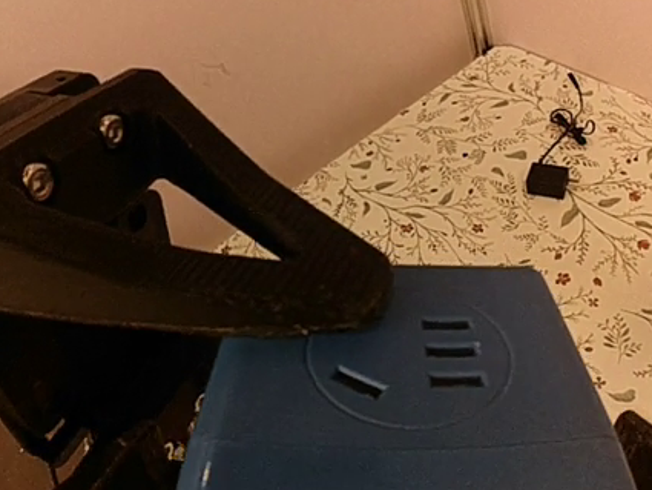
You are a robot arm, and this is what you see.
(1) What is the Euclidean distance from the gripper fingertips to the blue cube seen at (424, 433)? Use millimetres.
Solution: The gap from the gripper tips to the blue cube seen at (424, 433) is around 32 mm.
